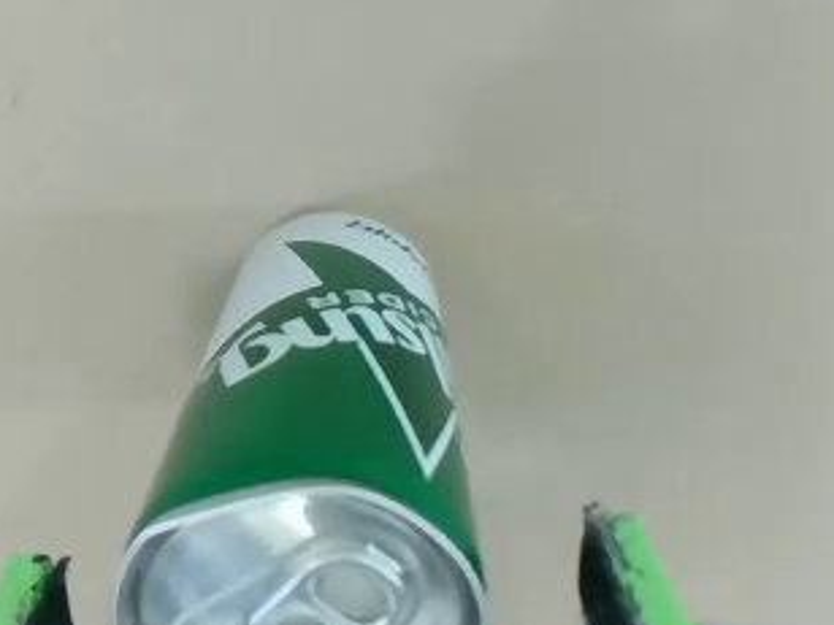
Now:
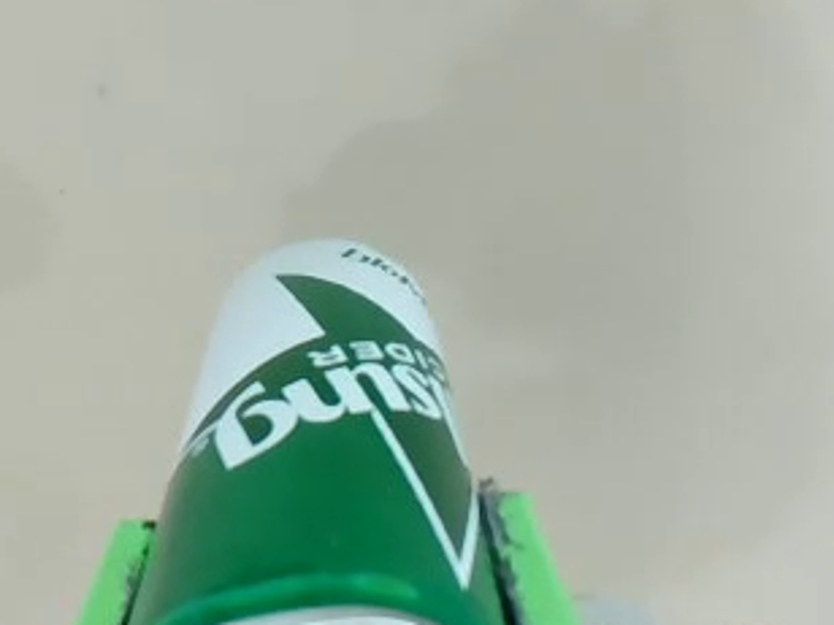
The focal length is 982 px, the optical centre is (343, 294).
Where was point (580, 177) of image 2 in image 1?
[676, 212]
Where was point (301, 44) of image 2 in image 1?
[286, 33]
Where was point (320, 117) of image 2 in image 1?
[315, 134]
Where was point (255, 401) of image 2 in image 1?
moved
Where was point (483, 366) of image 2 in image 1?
[540, 462]
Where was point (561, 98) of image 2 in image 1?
[651, 104]
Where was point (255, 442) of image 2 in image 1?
moved
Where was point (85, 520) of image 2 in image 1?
out of view
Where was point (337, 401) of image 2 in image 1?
moved
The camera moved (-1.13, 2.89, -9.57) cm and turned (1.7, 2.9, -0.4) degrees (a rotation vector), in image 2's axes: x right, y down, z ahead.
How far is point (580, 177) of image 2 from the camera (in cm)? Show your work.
Match in image 1: (676, 212)
Lens distortion: too large to triangulate
Estimated depth ≈ 35.0 cm
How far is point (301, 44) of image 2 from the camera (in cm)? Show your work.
Match in image 1: (286, 33)
Lens distortion: small
Without the rotation = (286, 33) rotated by (-1.7, -2.9, 0.4) degrees = (238, 62)
Parallax in x = 238 - 301 = -63 px
Pixels from centre = 238 - 343 = -105 px
Depth = (focal length · move right - pixels from centre · move ahead) / parallax = (982 · (-1.13) - (-105) · (-9.57)) / (-63) = (-1109.66 - 1004.85) / (-63) = -2114.51 / (-63) = 33.6 cm
